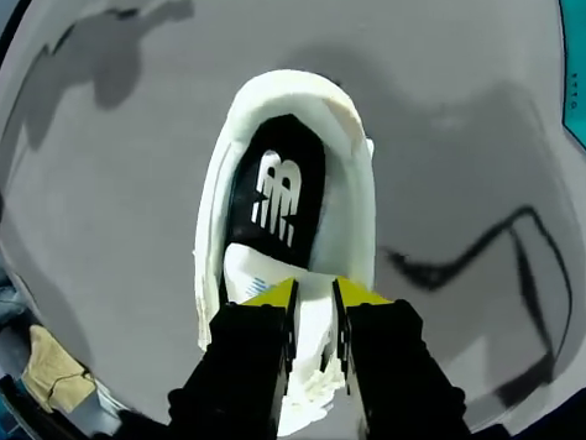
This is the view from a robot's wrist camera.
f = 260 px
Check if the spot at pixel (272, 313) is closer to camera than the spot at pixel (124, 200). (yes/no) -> Yes.
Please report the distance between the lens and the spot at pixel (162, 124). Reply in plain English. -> The spot at pixel (162, 124) sits about 201 mm away.
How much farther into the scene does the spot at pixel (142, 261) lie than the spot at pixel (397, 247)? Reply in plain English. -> Just about 30 mm.
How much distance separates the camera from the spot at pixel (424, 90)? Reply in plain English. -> It's roughly 171 mm from the lens.
